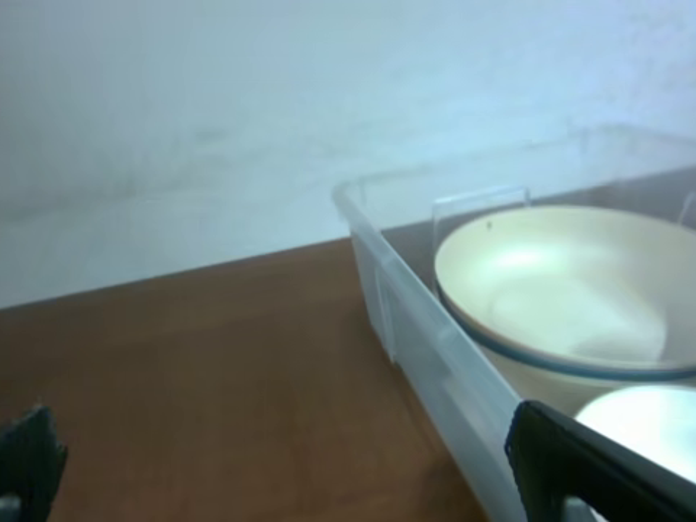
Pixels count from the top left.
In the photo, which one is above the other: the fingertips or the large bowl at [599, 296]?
The large bowl at [599, 296]
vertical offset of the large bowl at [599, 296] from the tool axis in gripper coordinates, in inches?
Down 5 inches
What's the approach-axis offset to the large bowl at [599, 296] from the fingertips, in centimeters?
26 centimeters
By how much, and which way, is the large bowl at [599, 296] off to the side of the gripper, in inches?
Right 10 inches
